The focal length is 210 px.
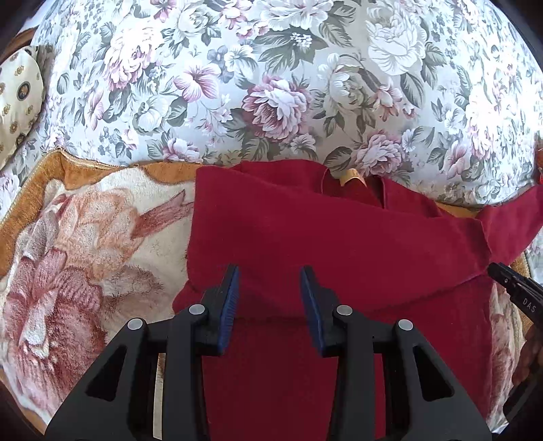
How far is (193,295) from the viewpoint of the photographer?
14.4 cm

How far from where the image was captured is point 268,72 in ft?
0.68

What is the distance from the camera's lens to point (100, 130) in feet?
0.79

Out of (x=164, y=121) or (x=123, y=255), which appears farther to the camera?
(x=164, y=121)

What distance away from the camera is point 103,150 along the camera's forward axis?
26.6 cm

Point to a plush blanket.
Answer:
(85, 258)

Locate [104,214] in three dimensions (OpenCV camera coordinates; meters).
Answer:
(-0.211, -0.010, 0.208)

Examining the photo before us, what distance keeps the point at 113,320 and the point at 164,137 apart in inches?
9.60

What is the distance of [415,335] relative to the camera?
57mm

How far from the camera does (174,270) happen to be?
0.18 meters

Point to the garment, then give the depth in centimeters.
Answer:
[339, 253], 17.3 centimeters

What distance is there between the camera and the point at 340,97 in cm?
21.4

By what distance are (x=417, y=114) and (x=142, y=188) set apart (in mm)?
393

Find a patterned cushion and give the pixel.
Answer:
[17, 101]

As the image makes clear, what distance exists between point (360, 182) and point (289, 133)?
0.11 meters

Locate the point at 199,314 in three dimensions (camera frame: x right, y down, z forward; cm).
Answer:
(-2.8, 3.6, 7.3)

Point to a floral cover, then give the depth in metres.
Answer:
(271, 84), 0.213 metres

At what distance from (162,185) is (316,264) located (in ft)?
0.71

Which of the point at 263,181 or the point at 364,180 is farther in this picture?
the point at 364,180

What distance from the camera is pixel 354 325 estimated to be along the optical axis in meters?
0.07

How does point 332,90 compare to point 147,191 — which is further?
point 147,191
